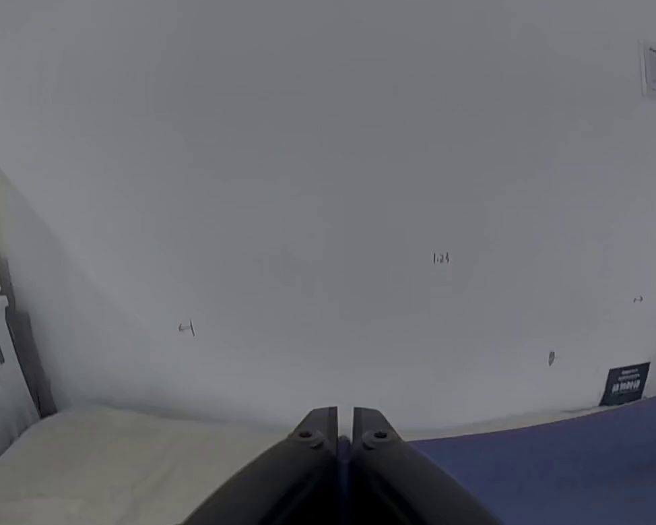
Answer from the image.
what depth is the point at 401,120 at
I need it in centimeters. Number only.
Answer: 77.6
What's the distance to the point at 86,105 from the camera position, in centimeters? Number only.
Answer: 81.7
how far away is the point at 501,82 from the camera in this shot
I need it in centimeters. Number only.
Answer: 73.1
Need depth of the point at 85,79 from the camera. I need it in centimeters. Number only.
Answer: 79.8
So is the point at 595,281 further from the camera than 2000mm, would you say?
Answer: no
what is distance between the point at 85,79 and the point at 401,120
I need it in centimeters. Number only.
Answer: 81.5
